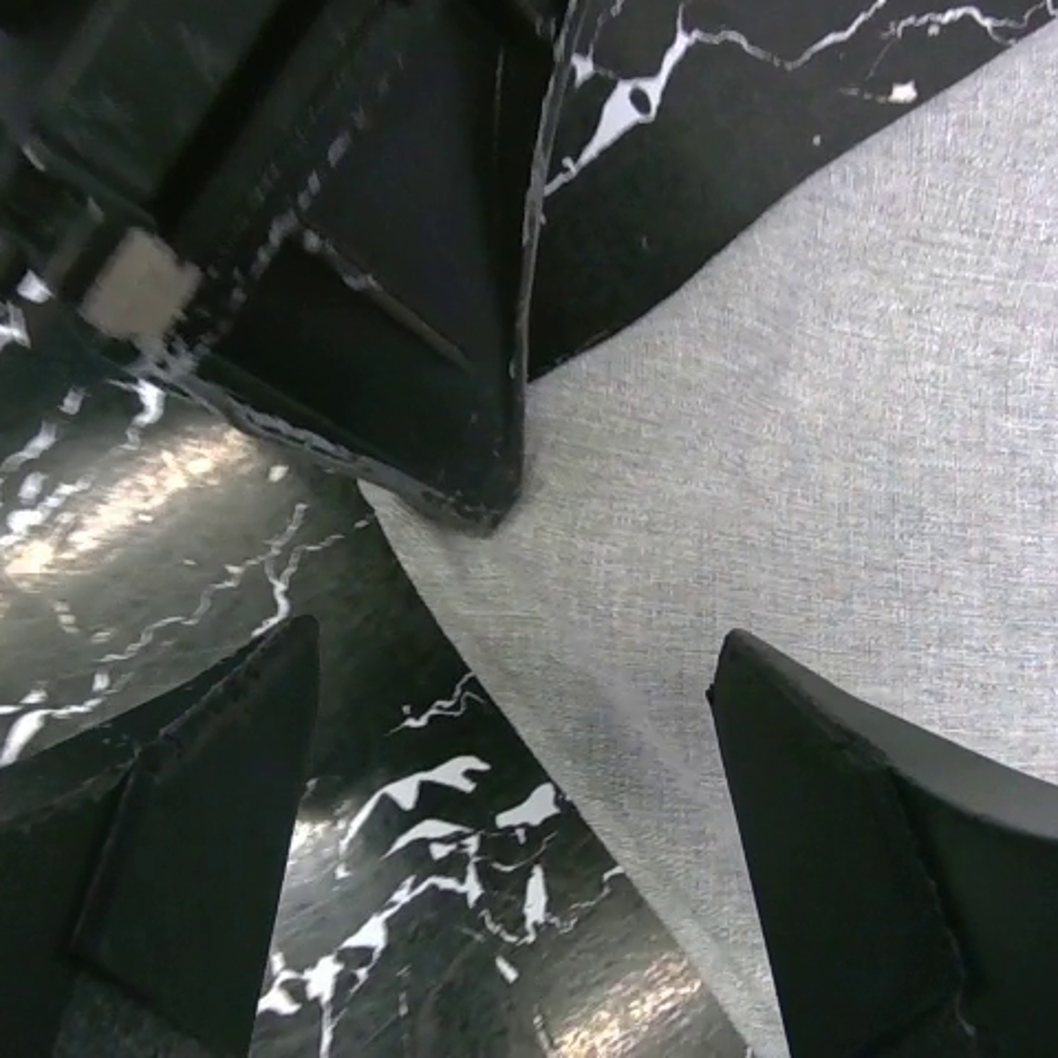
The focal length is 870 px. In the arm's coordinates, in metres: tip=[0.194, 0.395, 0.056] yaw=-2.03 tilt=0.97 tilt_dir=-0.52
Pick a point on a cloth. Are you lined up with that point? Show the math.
Cloth: pixel (900, 446)
Going straight down, the gripper lands at: (491, 645)
Gap right in the image ≈ 0.097 m
Gap up in the image ≈ 0.046 m
Image right, in the arm's axes = (cos(yaw), sin(yaw)) = (cos(-2.03), sin(-2.03)) = (-0.443, -0.896)
Image up, in the arm's axes = (-sin(yaw), cos(yaw)) = (0.896, -0.443)
Move = gap right × image right + gap up × image up = 0.097 × (-0.443, -0.896) + 0.046 × (0.896, -0.443) = (-0.002, -0.107) m
New position = tip + move = (0.194, 0.395) + (-0.002, -0.107) = (0.192, 0.288) m
Length of the move = √((-0.002)² + (-0.107)²) = 0.107 m
Lined up (within 0.02 m)? 0.107 ≥ 0.02, so no
